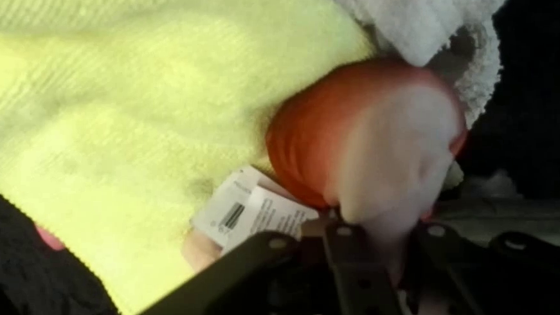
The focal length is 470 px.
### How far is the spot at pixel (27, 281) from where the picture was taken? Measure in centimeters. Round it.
32 centimeters

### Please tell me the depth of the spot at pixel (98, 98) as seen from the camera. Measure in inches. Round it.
5 inches

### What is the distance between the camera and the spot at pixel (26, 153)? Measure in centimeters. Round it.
15 centimeters

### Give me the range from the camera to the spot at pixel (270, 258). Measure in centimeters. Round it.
11 centimeters

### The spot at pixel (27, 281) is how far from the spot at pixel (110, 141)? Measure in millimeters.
222 millimeters

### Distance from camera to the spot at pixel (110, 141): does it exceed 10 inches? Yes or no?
no

